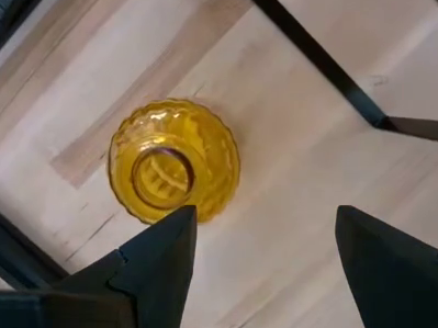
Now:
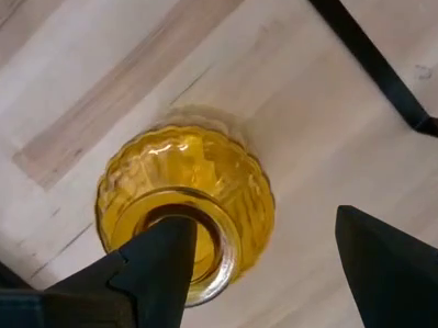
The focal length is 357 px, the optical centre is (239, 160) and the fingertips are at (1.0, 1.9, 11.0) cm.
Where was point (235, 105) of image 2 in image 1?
[226, 112]
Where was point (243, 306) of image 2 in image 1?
[241, 281]
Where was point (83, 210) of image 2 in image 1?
[107, 202]
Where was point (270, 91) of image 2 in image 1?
[253, 99]
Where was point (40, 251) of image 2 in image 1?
[71, 240]
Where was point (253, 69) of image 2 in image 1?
[238, 83]
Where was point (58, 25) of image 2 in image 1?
[86, 58]
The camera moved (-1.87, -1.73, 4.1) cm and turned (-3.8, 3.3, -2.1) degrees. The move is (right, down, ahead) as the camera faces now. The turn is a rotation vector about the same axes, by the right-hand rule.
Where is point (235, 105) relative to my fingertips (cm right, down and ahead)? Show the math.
Match in image 1: (226, 112)
Lens distortion: small
Corrected for the turn = (226, 112) rotated by (3.8, -3.3, 2.1) degrees = (207, 87)
Parallax in x = 207 - 235 = -28 px
Pixels from centre = 207 - 239 = -32 px
Depth = (focal length * move right - pixels from centre * move ahead) / parallax = (357 * (-1.87) - (-32) * 4.1) / (-28) = (-667.59 - (-131.2)) / (-28) = -536.39 / (-28) = 19.2 cm
Right of the camera = (x - centre x) * depth / focal length = (235 - 239) * 19.2 / 357 = -0.2 cm
Down from the camera = (y - centre y) * depth / focal length = (105 - 160) * 19.2 / 357 = -3.0 cm
From the fingertips = (right, down, depth) - fingertips = (-0.2, -3.0, 19.2) - (1.0, 1.9, 11.0) = (-1.2, -4.9, 8.2) cm
Between the fingers? no
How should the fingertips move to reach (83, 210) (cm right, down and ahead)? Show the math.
Match in image 1: (107, 202)
Lens distortion: small
Corrected for the turn = (107, 202) rotated by (3.8, -3.3, 2.1) degrees = (83, 174)
Parallax in y = 174 - 210 = -36 px
Pixels from centre = 174 - 160 = 14 px
Depth = (focal length * move down - pixels from centre * move ahead) / parallax = (357 * (-1.73) - 14 * 4.1) / (-36) = (-617.61 - 57.4) / (-36) = -675.01 / (-36) = 18.8 cm
Right of the camera = (x - centre x) * depth / focal length = (83 - 239) * 18.8 / 357 = -8.2 cm
Down from the camera = (y - centre y) * depth / focal length = (210 - 160) * 18.8 / 357 = 2.6 cm
From the fingertips = (right, down, depth) - fingertips = (-8.2, 2.6, 18.8) - (1.0, 1.9, 11.0) = (-9.2, 0.7, 7.8) cm
Between the fingers? no
